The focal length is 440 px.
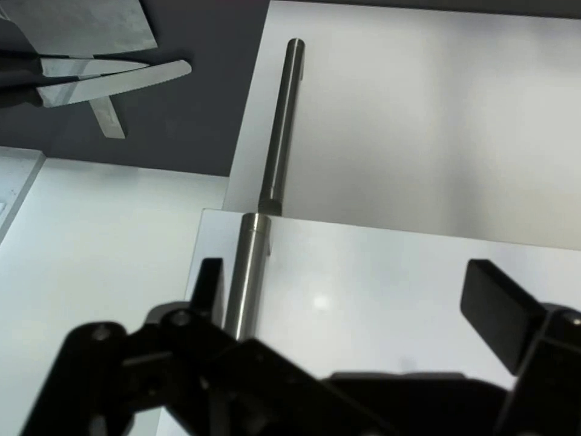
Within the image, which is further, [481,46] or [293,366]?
[481,46]

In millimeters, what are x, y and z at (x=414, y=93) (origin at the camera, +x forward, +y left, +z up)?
(395, -106, 108)

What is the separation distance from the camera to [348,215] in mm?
328

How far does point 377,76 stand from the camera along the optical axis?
1.329 feet

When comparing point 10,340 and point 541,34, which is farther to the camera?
point 10,340

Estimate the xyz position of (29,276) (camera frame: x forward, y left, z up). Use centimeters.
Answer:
(61.9, 38.0, -8.5)

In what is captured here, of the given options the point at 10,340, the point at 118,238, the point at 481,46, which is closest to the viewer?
the point at 481,46

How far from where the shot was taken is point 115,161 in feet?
2.38

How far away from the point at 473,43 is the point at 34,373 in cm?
63.2

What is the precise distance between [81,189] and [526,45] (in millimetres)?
635

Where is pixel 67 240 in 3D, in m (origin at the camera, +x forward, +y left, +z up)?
(0.653, 0.340, -0.035)

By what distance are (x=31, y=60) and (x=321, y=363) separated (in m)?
0.55

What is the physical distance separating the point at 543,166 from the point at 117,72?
1.600 feet

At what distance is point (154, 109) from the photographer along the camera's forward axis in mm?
617

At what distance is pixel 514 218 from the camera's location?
1.092 feet

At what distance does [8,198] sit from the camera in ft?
2.20

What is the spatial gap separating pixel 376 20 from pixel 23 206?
23.13 inches

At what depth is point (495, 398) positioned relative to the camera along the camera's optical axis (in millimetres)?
89

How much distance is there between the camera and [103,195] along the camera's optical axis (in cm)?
70.2

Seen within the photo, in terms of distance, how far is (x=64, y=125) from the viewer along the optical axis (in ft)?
2.18

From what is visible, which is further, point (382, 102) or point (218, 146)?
point (218, 146)

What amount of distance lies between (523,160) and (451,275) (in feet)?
0.48

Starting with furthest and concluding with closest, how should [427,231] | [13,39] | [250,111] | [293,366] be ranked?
[13,39]
[250,111]
[427,231]
[293,366]
